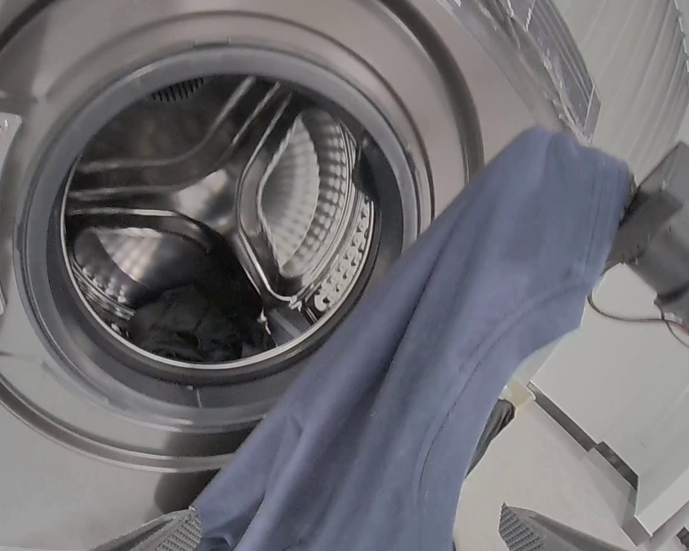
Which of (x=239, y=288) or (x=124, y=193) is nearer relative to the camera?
(x=124, y=193)

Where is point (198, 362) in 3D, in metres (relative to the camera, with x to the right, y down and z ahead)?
(-0.170, 0.095, 0.340)

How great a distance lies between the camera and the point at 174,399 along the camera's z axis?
0.266 metres

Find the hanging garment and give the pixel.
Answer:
[393,421]

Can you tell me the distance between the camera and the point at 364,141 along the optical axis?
0.251 meters

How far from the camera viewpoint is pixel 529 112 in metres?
0.281

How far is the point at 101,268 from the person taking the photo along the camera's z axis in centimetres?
43.1

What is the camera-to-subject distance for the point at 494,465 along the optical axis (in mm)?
1007

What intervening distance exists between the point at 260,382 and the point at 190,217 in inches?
11.36

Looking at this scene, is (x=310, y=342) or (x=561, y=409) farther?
(x=561, y=409)

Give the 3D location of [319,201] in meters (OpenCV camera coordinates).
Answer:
(-0.043, -0.130, 0.563)

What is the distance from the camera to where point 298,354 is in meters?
0.366

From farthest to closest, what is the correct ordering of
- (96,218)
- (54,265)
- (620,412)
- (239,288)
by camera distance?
1. (620,412)
2. (239,288)
3. (96,218)
4. (54,265)

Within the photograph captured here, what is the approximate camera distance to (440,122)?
0.845ft

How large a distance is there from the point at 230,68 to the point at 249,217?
0.342 metres

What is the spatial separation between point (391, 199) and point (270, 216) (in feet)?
0.978

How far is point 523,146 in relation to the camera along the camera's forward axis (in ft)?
0.553

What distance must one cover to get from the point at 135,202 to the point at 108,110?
321 mm
